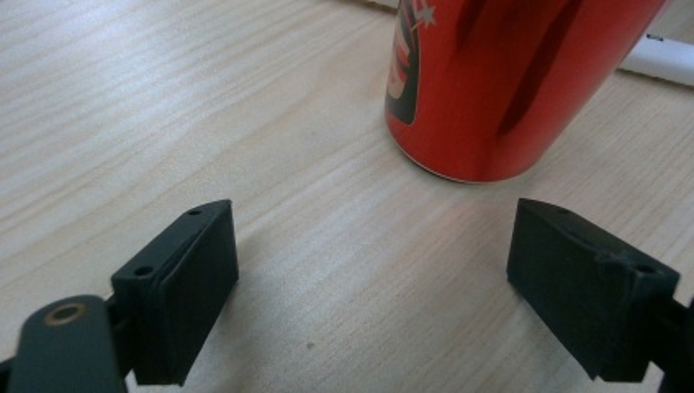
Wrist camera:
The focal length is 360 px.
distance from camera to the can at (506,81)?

about 3.2 in

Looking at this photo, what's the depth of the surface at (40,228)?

about 4.3 in

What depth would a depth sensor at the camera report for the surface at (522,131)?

about 3.7 in

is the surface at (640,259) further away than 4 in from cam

no

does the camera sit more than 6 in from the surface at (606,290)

no

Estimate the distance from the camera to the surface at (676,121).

about 5.2 in

